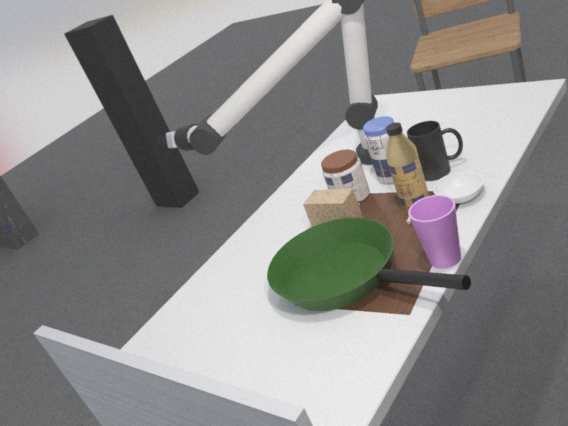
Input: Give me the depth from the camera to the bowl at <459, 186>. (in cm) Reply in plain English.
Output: From the viewpoint of this photo, the bowl at <459, 186> is 121.9 centimetres away.
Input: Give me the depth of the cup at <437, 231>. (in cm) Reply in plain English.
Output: From the viewpoint of this photo, the cup at <437, 231> is 98.4 centimetres away.
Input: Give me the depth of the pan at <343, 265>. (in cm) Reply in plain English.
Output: From the viewpoint of this photo, the pan at <343, 265> is 113.4 centimetres away.
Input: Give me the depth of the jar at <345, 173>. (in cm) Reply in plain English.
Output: From the viewpoint of this photo, the jar at <345, 173> is 126.9 centimetres away.
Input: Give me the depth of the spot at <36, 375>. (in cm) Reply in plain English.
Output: From the viewpoint of this photo, the spot at <36, 375> is 244.1 centimetres away.
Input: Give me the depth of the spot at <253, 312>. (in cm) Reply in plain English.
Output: From the viewpoint of this photo, the spot at <253, 312> is 111.8 centimetres away.
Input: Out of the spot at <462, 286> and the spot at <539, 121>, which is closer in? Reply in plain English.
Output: Of the spot at <462, 286> and the spot at <539, 121>, the lower depth value goes to the spot at <462, 286>.
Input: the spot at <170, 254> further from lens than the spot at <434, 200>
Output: Yes
